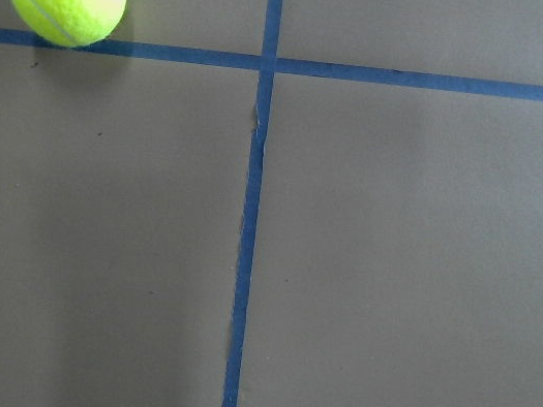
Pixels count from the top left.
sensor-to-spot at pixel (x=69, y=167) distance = 326 millimeters.
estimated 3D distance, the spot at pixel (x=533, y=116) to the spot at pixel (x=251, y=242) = 211 millimeters.
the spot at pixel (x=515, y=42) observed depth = 333 millimeters.
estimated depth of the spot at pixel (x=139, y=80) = 326 millimeters.
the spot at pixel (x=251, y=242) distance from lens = 330 millimeters.
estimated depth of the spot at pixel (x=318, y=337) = 333 millimeters.
